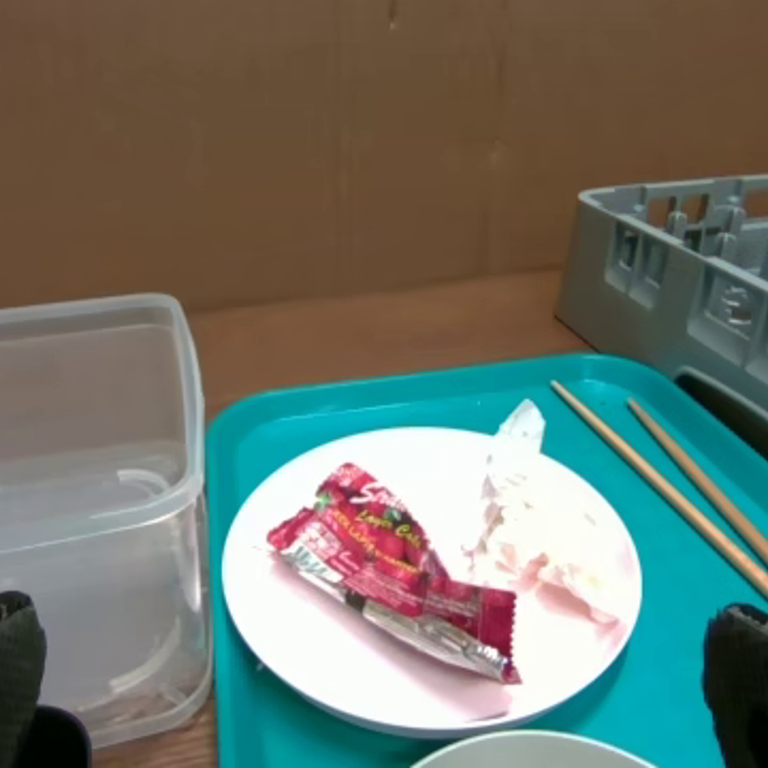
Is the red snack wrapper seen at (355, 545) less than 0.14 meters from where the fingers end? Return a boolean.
false
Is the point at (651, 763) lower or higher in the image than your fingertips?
lower
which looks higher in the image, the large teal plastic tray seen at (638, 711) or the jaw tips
the jaw tips
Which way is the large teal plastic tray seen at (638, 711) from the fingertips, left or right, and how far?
right: 0.101 meters
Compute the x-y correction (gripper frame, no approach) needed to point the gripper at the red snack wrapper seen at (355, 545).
left: 0.010 meters, then down: 0.135 meters
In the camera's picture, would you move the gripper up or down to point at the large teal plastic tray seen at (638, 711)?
down
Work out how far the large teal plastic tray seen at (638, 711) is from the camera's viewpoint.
~0.265 meters
